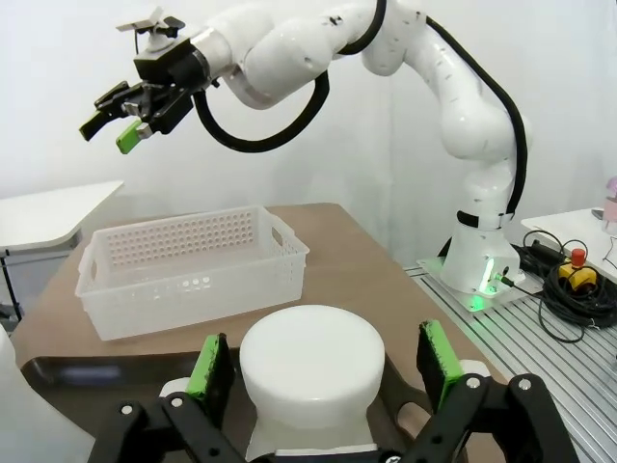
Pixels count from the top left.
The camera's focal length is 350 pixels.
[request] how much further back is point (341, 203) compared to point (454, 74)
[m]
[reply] About 0.874 m.
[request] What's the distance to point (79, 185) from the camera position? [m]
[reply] 1.200 m.
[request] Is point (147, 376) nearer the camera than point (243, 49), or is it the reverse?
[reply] That would be point (147, 376).
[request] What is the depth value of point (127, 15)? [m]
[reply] Approximately 0.987 m.
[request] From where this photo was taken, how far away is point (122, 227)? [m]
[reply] Somewhere near 0.492 m.
